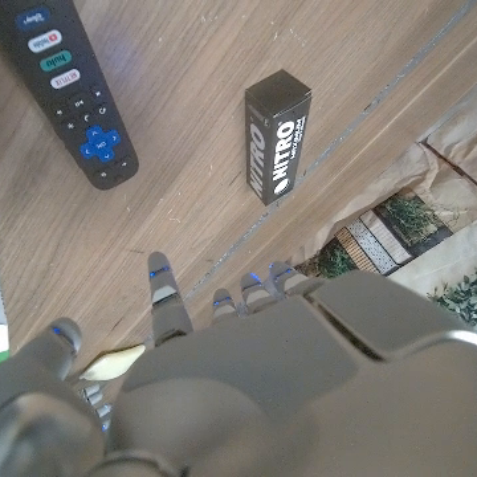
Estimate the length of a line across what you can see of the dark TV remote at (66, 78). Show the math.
Actual span: about 4.0 cm
Endpoints: (36, 99), (96, 59)
Apparent span = sqrt((96 - 36)^2 + (99 - 59)^2) = 72 px
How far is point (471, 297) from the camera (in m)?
0.519
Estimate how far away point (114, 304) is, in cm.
42.6
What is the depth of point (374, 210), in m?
0.621
